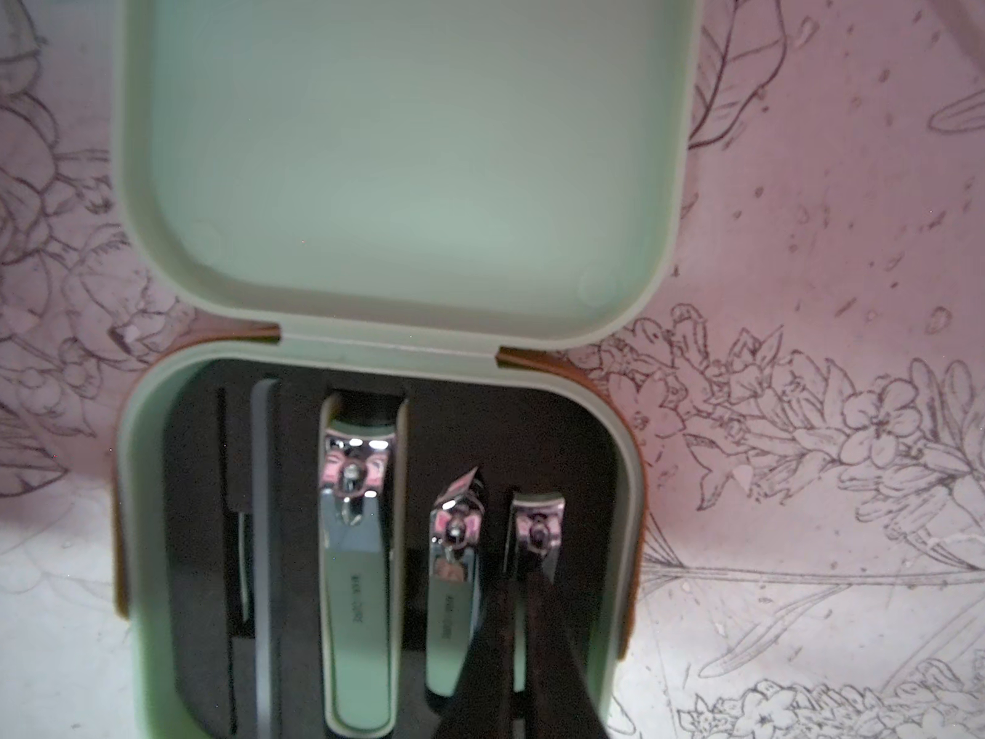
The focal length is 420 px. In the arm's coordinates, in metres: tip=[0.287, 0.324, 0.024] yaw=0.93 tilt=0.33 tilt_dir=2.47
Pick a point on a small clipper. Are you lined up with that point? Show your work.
Small clipper: at (456, 516)
Where the gripper would land: (521, 597)
Error right in the image ≈ -0.015 m
Error up in the image ≈ 0.017 m
Image right, in the arm's axes = (cos(yaw), sin(yaw)) = (cos(0.93), sin(0.93)) = (0.598, 0.802)
Image up, in the arm's axes = (-sin(yaw), cos(yaw)) = (-0.802, 0.598)
Move = error right × image right + error up × image up = -0.015 × (0.598, 0.802) + 0.017 × (-0.802, 0.598) = (-0.023, -0.002) m
New position = tip + move = (0.287, 0.324) + (-0.023, -0.002) = (0.264, 0.322) m
Length of the move = √((-0.023)² + (-0.002)²) = 0.023 m
Lined up (within 0.02 m)? 0.023 ≥ 0.02, so no
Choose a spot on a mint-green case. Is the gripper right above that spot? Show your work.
Mint-green case: at (399, 175)
Where the gripper would land: (521, 597)
Error right in the image ≈ -0.027 m
Error up in the image ≈ 0.088 m
Image right, in the arm's axes = (cos(yaw), sin(yaw)) = (cos(0.93), sin(0.93)) = (0.598, 0.802)
Image up, in the arm's axes = (-sin(yaw), cos(yaw)) = (-0.802, 0.598)
Move = error right × image right + error up × image up = -0.027 × (0.598, 0.802) + 0.088 × (-0.802, 0.598) = (-0.087, 0.031) m
New position = tip + move = (0.287, 0.324) + (-0.087, 0.031) = (0.200, 0.355) m
Length of the move = √((-0.087)² + 0.031²) = 0.092 m
Lined up (within 0.02 m)? 0.092 ≥ 0.02, so no
